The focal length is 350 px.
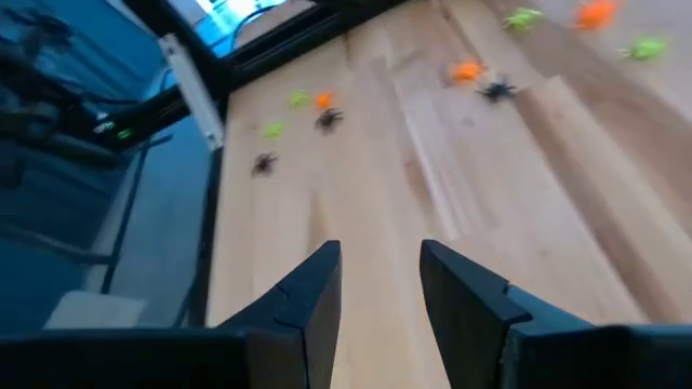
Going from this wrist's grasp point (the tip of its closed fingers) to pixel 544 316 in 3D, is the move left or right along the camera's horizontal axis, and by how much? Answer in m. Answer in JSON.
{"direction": "right", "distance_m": 0.024}

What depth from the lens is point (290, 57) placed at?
1.642 ft

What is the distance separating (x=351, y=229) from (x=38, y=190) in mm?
2471

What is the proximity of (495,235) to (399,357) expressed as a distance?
4.27 inches

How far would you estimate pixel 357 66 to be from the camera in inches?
16.73

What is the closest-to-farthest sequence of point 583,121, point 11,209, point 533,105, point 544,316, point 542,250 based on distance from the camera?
point 544,316 < point 542,250 < point 583,121 < point 533,105 < point 11,209

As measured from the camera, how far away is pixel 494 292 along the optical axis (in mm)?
71

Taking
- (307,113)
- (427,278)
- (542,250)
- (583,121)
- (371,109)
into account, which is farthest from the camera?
(307,113)

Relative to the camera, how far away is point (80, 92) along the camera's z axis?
0.559 m

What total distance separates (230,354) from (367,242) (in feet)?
0.854

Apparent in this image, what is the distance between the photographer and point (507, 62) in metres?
0.327

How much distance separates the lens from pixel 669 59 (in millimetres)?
260

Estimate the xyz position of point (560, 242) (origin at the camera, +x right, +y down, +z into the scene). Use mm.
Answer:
(138, 32, 230)

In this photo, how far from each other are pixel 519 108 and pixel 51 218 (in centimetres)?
252.2

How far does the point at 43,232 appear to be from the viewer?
6.292 feet

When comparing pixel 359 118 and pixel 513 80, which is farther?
pixel 359 118

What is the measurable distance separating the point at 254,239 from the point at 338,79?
217mm

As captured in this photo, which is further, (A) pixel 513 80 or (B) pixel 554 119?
(A) pixel 513 80

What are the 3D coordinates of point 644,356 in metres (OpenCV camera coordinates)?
(0.029, 0.016, 0.035)

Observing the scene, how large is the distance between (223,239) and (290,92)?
210 mm

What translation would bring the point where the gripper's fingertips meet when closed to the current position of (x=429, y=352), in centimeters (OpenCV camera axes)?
(4.1, 8.5, 12.0)

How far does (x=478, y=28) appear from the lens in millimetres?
367

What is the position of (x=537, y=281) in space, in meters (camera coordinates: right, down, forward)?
(0.120, 0.056, 0.224)

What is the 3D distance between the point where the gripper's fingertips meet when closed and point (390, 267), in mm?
168

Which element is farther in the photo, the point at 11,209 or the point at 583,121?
the point at 11,209

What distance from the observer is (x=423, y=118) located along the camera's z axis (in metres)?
0.337

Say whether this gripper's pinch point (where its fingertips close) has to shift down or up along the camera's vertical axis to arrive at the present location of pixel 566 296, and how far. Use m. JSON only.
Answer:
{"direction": "down", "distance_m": 0.044}
